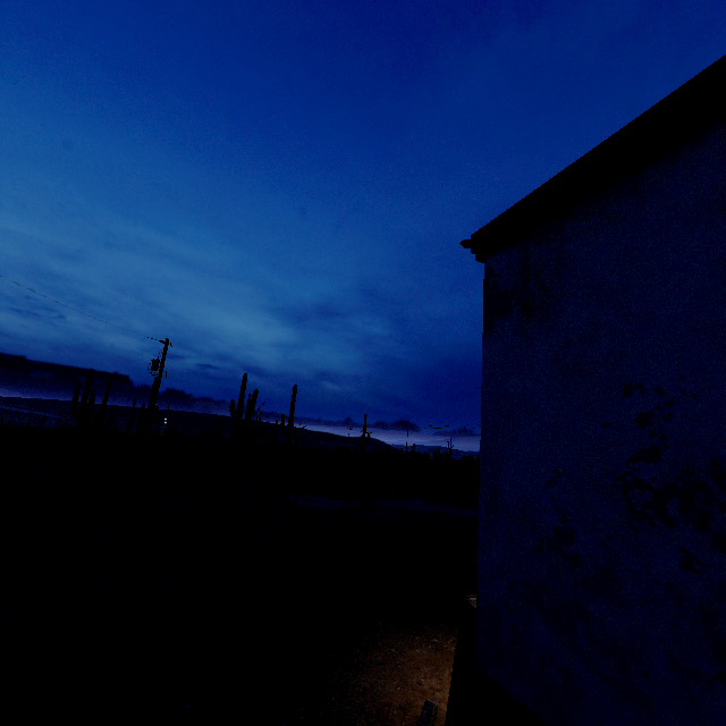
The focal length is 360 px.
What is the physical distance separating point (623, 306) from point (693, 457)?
2.80 ft

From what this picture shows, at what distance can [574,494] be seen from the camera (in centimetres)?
214

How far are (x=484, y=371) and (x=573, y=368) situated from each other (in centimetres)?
80

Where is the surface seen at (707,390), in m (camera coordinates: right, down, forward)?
(1.57, 0.13, 1.65)

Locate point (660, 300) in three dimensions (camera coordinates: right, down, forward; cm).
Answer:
(155, -33, 189)

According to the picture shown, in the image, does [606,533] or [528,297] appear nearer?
[606,533]

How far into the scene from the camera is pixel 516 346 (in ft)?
9.00

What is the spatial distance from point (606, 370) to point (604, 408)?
0.22 m

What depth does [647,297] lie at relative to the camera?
6.40 feet

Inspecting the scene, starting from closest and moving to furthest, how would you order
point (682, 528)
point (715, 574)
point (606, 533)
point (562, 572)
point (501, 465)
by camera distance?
point (715, 574), point (682, 528), point (606, 533), point (562, 572), point (501, 465)

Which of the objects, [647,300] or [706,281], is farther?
[647,300]

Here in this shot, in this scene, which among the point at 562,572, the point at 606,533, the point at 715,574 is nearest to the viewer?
the point at 715,574

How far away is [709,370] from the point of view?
65.2 inches

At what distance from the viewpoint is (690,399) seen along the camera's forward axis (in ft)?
5.59

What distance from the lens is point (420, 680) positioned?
12.4 ft

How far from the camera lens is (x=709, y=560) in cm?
155

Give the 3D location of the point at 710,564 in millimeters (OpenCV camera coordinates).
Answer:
(1479, 856, 1544)

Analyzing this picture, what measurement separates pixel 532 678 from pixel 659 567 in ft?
3.70

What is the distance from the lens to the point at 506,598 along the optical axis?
2.46 metres

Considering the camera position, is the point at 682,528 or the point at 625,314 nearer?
the point at 682,528

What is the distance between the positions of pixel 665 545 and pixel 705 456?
0.46m

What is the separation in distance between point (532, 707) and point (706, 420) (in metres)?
1.95

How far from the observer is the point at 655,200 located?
2.00 metres
